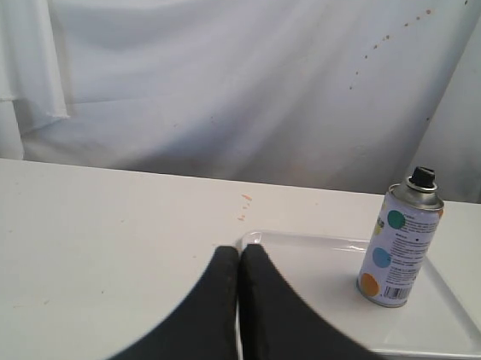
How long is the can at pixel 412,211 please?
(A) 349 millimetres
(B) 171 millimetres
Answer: (B) 171 millimetres
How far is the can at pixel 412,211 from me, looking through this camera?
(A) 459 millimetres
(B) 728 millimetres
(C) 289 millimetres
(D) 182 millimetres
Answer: (A) 459 millimetres
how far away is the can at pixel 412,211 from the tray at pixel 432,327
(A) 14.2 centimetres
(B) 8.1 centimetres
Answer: (A) 14.2 centimetres
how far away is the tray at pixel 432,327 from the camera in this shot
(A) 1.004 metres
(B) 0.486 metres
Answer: (B) 0.486 metres
